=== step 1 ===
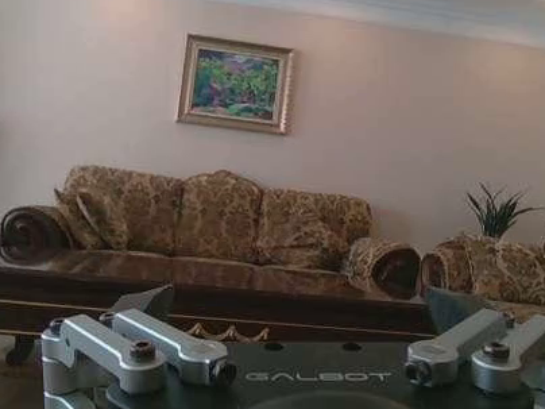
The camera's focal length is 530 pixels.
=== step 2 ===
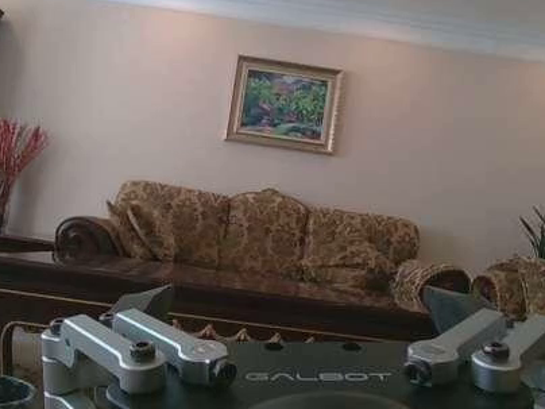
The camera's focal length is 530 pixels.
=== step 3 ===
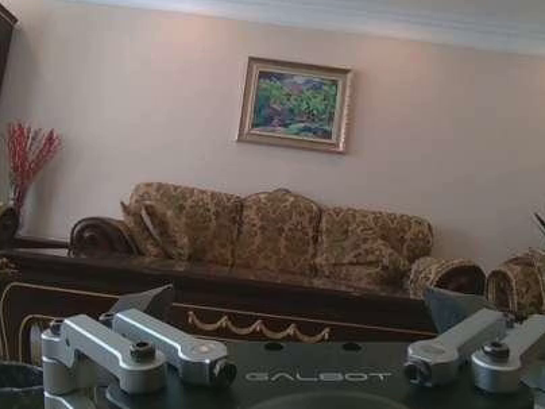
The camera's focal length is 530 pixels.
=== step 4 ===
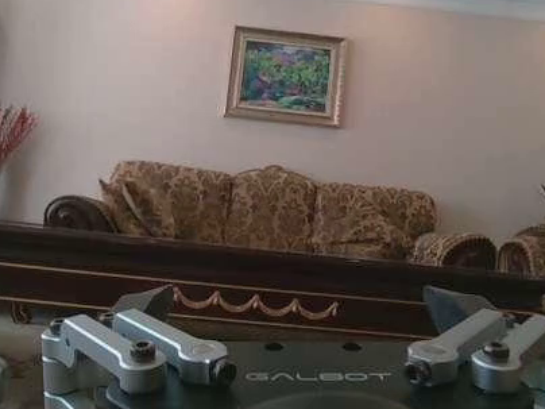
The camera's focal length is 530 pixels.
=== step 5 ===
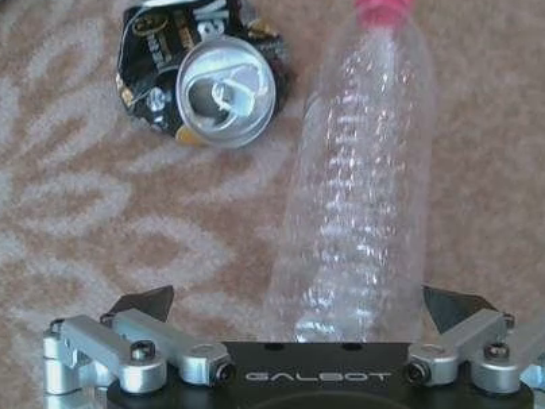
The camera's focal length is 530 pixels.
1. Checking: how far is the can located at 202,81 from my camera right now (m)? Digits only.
0.27
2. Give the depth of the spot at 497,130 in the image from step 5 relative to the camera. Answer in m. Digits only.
0.30
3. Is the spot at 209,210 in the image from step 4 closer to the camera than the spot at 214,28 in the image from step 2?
Yes
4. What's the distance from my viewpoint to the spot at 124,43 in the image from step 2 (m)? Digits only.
3.90
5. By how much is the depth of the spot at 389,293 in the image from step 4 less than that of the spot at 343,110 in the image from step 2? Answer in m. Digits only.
2.46
